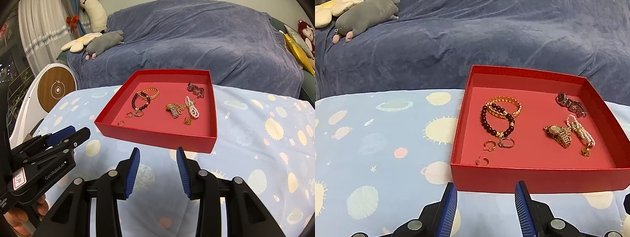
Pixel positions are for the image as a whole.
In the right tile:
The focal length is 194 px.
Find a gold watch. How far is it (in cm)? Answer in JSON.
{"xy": [558, 132], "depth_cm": 27.9}
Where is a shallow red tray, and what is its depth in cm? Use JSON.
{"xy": [535, 179], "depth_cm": 19.8}
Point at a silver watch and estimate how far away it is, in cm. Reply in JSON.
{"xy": [572, 105], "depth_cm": 34.1}
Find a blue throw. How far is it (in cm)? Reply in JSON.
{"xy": [501, 24], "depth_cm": 82.0}
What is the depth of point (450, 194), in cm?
10.7
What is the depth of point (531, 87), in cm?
38.0
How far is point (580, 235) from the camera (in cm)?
6.7
